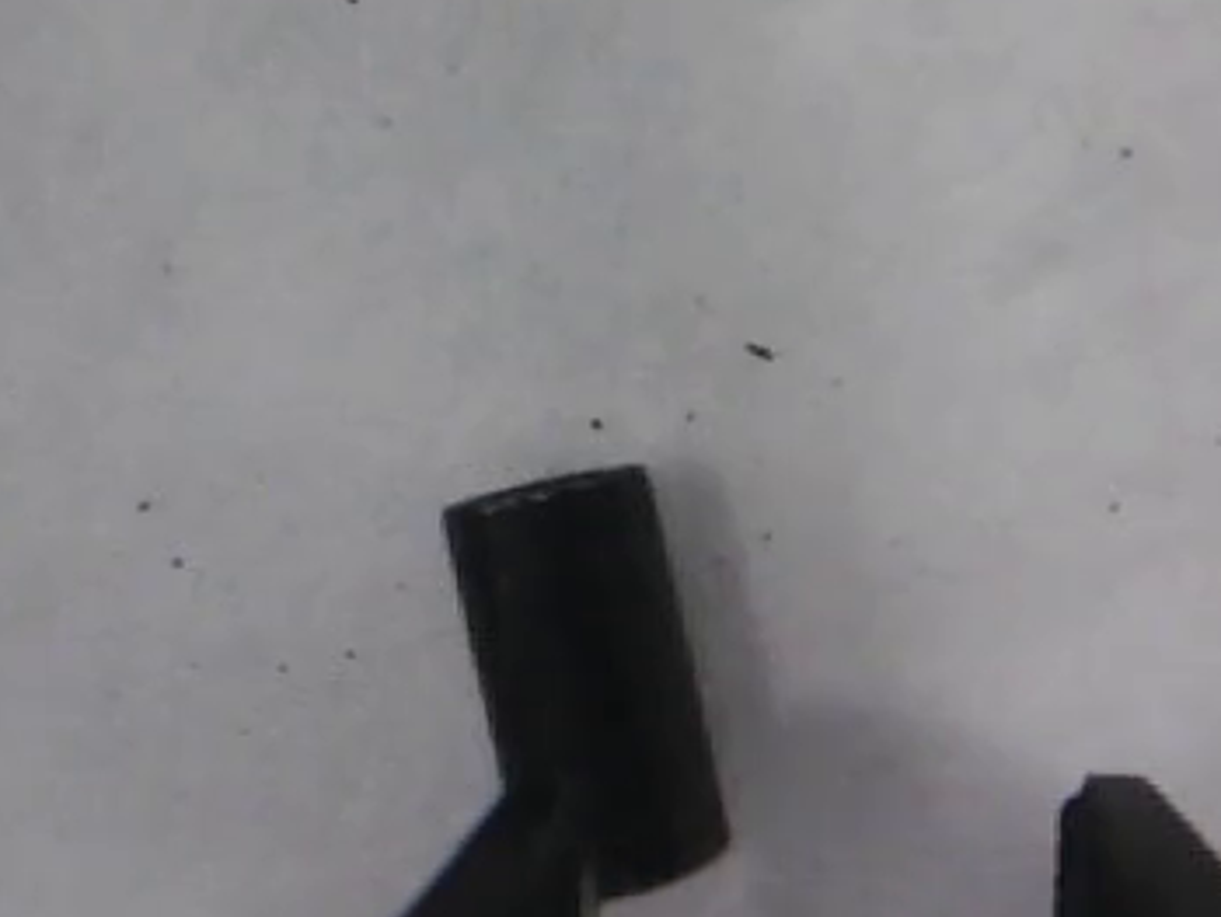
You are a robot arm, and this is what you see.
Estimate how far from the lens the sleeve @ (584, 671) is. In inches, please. 5.5 inches.
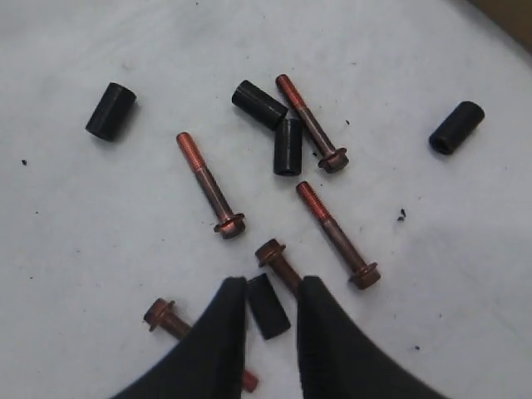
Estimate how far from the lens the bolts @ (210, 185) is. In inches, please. 9.6 inches.
